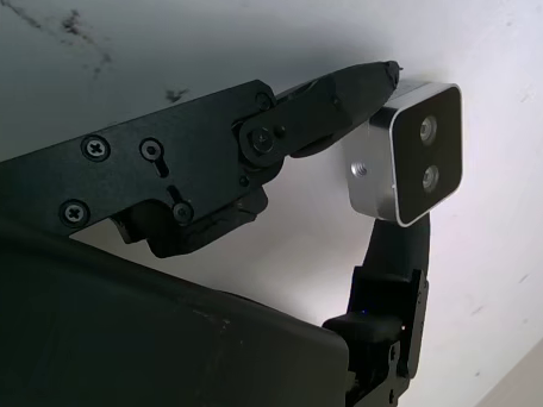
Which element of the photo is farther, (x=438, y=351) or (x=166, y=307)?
(x=438, y=351)

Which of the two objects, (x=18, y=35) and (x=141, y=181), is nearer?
(x=141, y=181)

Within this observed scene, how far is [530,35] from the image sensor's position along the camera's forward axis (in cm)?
20.3

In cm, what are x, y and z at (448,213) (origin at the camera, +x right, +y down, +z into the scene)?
(9.5, 0.5, 24.4)

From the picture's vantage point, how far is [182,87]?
0.14 m

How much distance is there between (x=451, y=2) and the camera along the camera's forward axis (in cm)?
17.3

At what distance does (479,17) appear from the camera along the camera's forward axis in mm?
183

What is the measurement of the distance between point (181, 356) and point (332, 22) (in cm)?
12.5

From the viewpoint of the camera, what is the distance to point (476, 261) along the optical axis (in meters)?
0.29

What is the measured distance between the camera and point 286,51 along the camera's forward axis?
0.501ft

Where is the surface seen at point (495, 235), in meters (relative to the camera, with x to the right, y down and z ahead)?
(0.144, 0.020, 0.286)

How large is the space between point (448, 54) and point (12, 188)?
170mm

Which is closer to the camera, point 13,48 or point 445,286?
point 13,48

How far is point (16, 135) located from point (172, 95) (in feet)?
0.14

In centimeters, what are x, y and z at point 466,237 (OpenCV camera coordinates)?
(11.6, 2.0, 26.9)

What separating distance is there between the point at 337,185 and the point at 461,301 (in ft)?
0.61

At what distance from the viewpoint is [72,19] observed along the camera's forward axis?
122 millimetres

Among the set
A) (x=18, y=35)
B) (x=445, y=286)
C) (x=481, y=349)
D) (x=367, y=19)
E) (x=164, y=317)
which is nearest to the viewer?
(x=164, y=317)

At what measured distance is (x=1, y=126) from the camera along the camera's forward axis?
0.13 m

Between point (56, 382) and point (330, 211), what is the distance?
14.3 centimetres

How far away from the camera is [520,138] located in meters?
0.24

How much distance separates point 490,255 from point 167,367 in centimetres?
28.4

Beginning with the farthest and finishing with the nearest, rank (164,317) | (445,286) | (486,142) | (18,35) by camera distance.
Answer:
(445,286) → (486,142) → (18,35) → (164,317)
